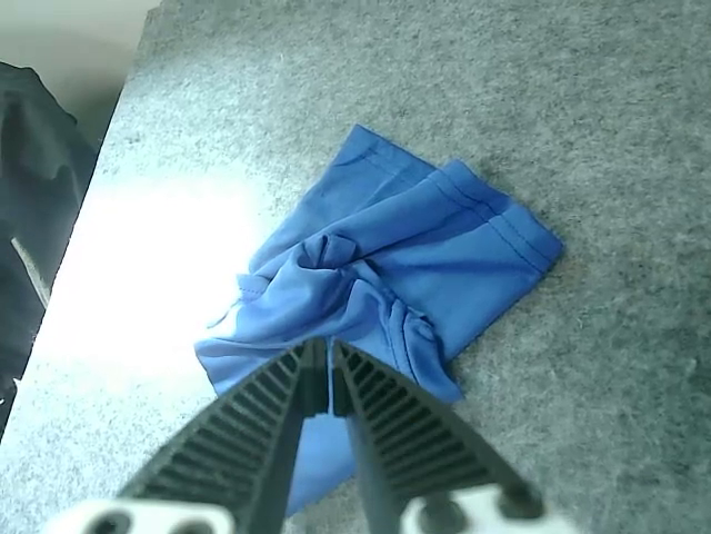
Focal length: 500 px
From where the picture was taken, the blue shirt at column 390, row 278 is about 0.296 metres away.
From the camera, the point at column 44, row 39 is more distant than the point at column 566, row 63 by 0.240 metres.
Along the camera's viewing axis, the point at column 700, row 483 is 0.208 metres out.
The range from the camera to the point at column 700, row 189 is 0.247 metres.
